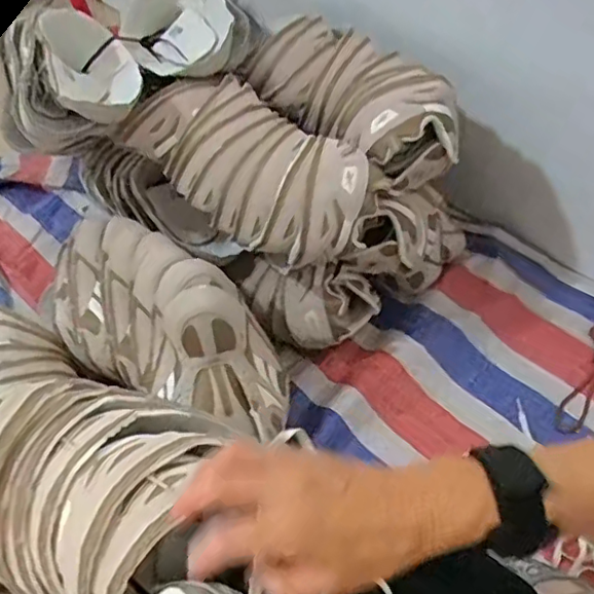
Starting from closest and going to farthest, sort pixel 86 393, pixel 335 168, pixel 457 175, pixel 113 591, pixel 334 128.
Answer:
pixel 113 591 → pixel 86 393 → pixel 335 168 → pixel 334 128 → pixel 457 175

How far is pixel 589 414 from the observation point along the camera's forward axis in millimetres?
823

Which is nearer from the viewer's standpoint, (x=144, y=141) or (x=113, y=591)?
(x=113, y=591)

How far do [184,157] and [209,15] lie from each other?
23.9cm

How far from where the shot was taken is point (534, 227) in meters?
1.040

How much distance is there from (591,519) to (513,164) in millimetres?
747

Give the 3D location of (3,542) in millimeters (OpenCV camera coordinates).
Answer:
(-213, 178, 444)

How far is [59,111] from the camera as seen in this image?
0.797 metres

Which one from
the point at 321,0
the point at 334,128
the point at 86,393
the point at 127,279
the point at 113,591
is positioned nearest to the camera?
the point at 113,591

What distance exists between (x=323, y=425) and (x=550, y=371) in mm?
331

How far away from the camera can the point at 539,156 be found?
3.431ft

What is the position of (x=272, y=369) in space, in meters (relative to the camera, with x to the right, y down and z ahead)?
(-0.031, 0.092, 0.774)

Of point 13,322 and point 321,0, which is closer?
point 13,322

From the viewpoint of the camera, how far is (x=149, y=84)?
2.873 feet

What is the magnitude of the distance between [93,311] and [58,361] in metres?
0.080

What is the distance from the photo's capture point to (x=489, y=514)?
0.304 meters

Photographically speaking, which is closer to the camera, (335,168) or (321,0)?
(335,168)

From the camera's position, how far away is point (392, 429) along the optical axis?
821mm

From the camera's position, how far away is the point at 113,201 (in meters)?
0.967

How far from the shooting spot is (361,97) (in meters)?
0.847

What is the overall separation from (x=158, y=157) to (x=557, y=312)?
0.625m

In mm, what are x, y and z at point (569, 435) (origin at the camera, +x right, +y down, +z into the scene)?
(363, 184, 812)

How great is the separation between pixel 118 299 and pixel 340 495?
555 millimetres
